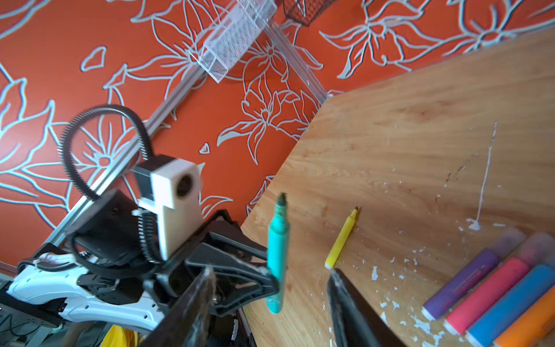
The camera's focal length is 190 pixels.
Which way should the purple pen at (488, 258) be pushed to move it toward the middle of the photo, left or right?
left
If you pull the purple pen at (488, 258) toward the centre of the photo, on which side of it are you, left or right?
left
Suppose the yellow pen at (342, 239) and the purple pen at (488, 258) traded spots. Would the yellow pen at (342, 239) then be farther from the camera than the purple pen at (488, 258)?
no
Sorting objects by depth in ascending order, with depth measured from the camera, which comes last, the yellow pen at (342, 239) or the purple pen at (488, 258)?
the yellow pen
